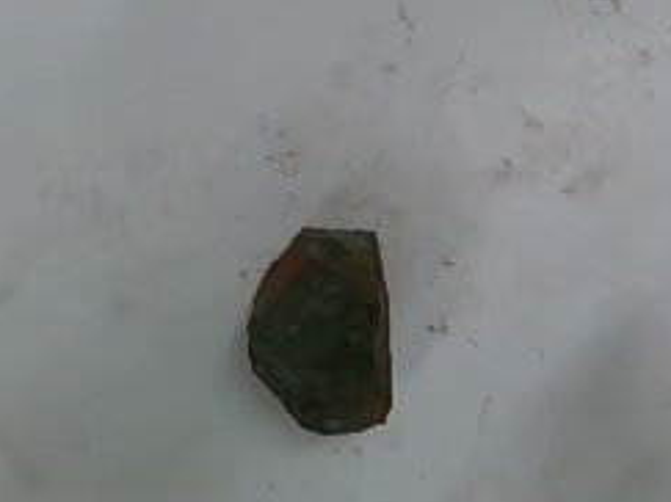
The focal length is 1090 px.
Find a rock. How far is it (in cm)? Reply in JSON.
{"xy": [321, 326], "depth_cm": 13.9}
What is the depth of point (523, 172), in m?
0.150
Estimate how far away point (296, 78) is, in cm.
14.7
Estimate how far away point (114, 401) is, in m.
0.161
